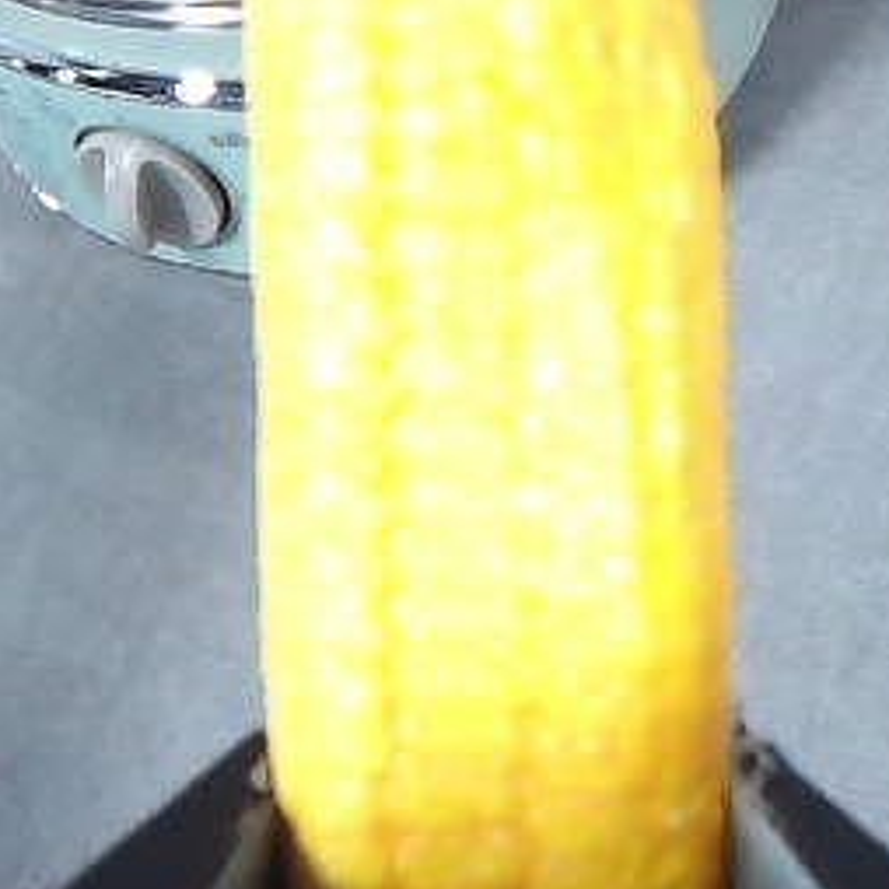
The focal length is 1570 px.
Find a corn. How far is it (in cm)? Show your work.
Location: (488, 330)
Opposite edges: (262, 465), (724, 464)
Span in the image = √((724 − 262)² + (465 − 464)²) = 462 px
Physical span ≈ 3.2 cm
Distance = focal length × physical span / span in the image = 1570 × 3.2 / 462 = 10.9 cm
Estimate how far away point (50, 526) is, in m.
0.453
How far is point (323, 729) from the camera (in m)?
0.109
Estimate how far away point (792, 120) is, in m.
0.475
